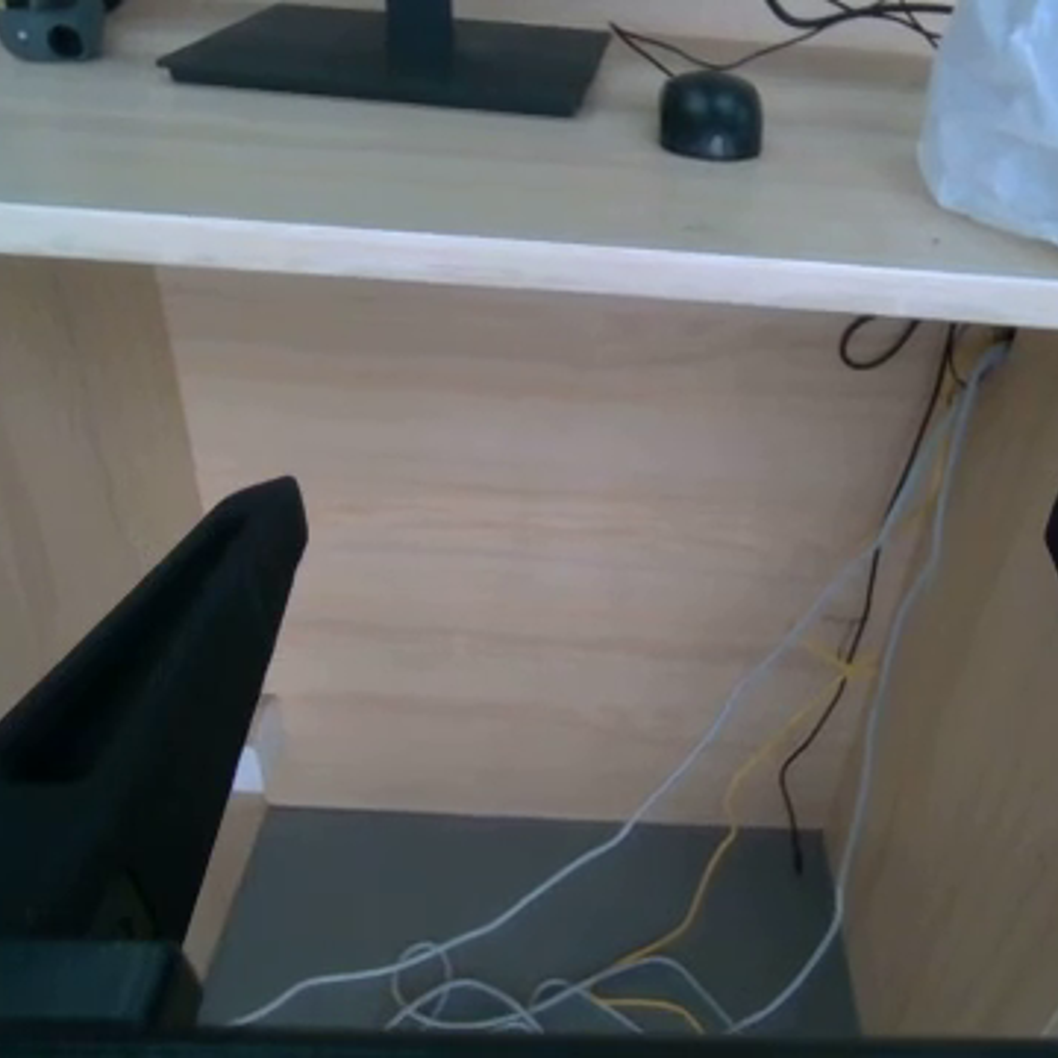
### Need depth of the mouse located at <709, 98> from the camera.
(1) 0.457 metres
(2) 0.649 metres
1

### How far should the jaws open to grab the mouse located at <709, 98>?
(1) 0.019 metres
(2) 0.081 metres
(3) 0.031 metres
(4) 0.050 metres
4

